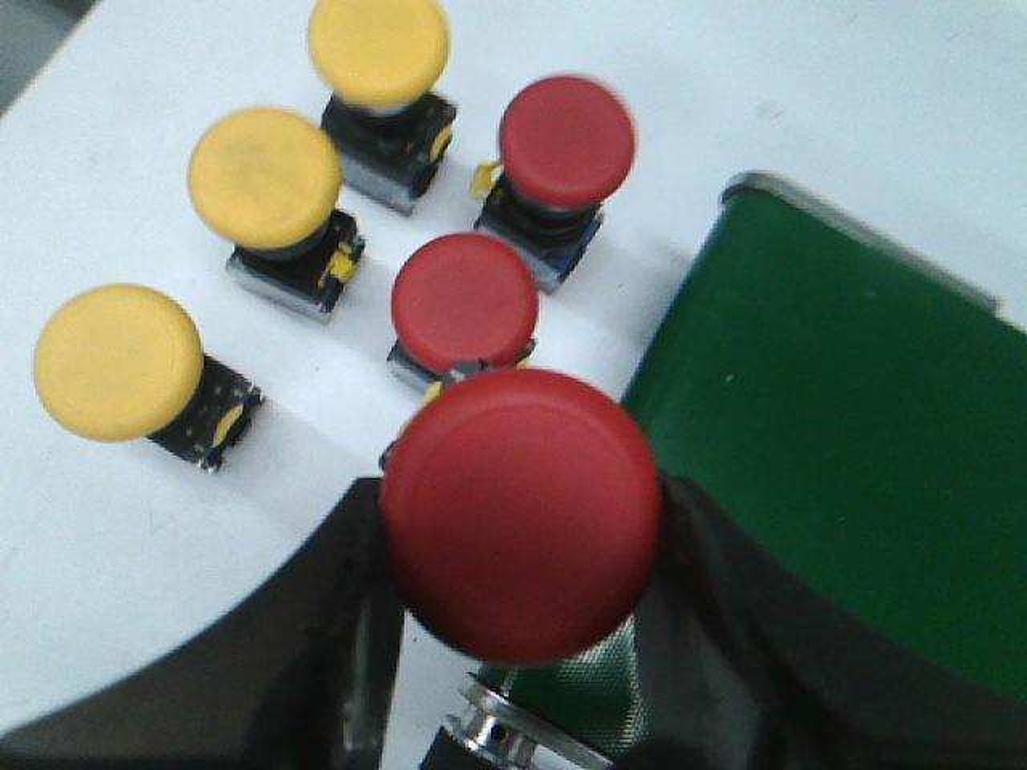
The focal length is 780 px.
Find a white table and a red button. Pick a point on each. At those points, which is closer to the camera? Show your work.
White table: pixel (130, 531), depth ≈ 25.3 cm
Red button: pixel (522, 510), depth ≈ 10.7 cm
Compare the depths: 10.7 < 25.3
Closer: red button
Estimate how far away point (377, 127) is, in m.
0.236
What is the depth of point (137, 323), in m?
0.193
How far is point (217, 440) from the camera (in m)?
0.227
